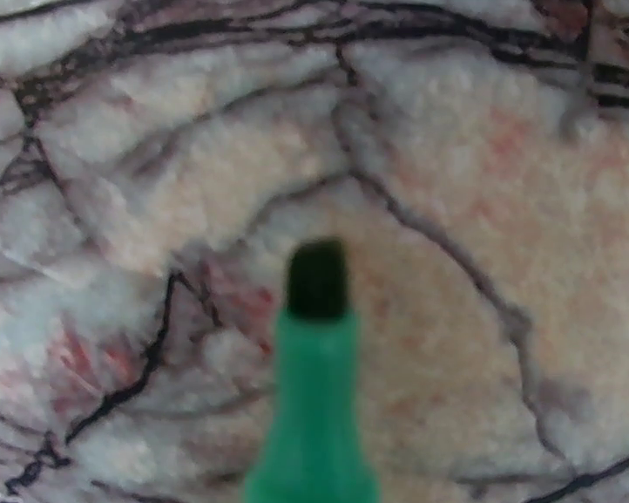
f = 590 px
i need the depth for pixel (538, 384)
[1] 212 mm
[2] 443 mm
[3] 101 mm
3
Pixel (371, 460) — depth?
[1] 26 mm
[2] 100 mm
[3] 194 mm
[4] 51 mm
2
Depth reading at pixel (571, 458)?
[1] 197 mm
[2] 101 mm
2
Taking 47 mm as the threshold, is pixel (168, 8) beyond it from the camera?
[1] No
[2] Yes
2
